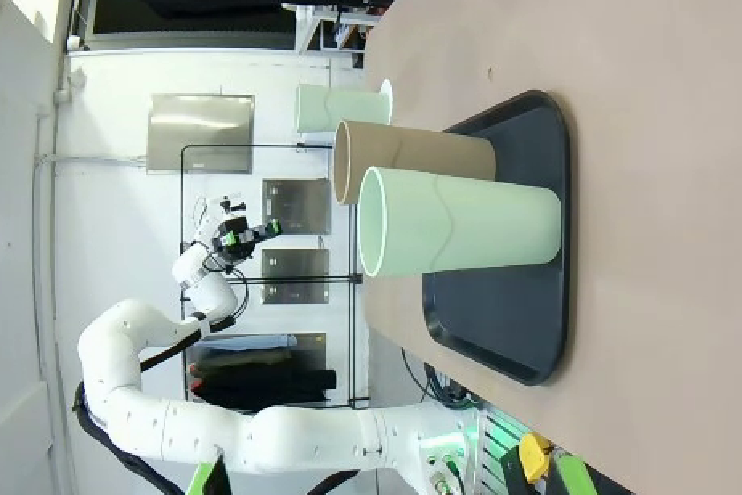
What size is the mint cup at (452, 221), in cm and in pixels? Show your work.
Physical span ≈ 16.9 cm
Opposite edges: (358, 221), (559, 221)
Span in the image = 559 − 358 = 201 px
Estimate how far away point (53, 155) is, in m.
3.783
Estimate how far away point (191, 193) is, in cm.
411.2
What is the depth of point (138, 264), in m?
4.049
